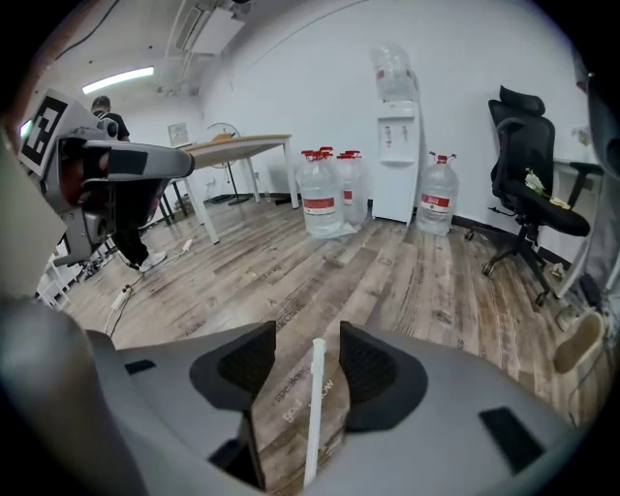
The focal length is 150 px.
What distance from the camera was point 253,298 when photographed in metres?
0.547

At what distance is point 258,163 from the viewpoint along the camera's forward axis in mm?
2003

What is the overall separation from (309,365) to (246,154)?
194.7 cm

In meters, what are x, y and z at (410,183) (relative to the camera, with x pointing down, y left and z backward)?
(-0.437, -0.650, -0.790)

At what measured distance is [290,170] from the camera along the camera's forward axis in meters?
1.309

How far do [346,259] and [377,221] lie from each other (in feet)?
1.759

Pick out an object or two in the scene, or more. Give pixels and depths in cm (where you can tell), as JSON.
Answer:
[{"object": "dispenser", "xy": [394, 170], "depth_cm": 80.8}, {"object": "table", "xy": [237, 147], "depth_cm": 94.1}, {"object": "handle", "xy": [312, 417]}]

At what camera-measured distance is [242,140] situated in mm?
893

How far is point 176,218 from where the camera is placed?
233.7 cm

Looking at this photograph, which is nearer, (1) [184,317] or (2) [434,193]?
(1) [184,317]

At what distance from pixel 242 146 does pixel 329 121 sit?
2.641 feet

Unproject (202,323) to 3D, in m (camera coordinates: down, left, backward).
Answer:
(0.278, 0.411, -0.455)

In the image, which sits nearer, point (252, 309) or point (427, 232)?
point (252, 309)

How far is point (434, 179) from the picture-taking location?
2.302ft

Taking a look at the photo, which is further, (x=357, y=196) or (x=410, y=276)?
(x=357, y=196)

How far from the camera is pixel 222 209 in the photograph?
2100 mm

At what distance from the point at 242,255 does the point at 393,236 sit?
928mm

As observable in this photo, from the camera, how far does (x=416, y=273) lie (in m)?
0.550
